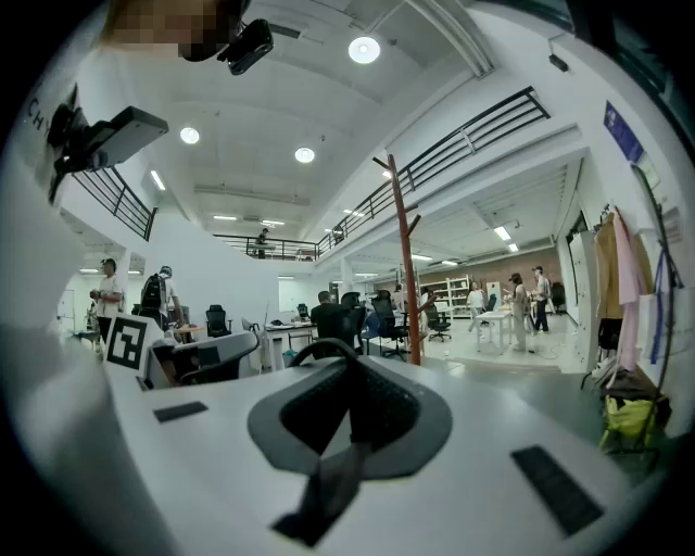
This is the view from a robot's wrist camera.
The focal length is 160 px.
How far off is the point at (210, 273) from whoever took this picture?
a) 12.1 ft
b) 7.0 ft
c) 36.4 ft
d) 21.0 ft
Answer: a
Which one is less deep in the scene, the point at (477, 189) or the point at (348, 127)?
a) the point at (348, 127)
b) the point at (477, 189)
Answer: b
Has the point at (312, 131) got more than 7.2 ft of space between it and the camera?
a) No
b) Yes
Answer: b
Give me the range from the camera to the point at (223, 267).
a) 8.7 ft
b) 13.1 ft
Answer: b
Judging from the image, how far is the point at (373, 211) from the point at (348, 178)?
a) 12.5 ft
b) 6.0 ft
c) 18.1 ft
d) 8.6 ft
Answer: b
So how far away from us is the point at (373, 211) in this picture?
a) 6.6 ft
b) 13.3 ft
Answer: b
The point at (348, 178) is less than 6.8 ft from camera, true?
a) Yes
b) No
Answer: b
